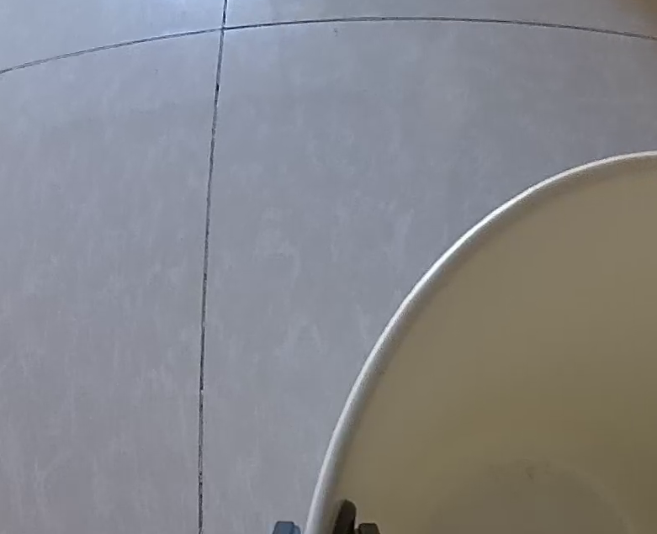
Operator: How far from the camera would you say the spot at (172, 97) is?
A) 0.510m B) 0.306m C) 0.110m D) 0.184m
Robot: A
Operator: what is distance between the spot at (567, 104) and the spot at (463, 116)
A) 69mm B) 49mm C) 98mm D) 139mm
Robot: C
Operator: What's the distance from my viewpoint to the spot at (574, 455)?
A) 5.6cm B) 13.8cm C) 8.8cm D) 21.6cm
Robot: D
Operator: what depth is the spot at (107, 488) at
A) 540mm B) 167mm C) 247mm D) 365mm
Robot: D
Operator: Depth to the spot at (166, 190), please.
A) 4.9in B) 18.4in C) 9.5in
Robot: B
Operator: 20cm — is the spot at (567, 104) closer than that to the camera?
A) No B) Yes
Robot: A
